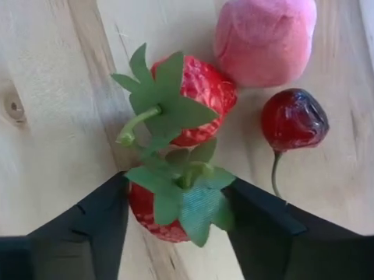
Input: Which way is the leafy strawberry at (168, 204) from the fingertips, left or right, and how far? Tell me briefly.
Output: 0.6 centimetres left, more or less.
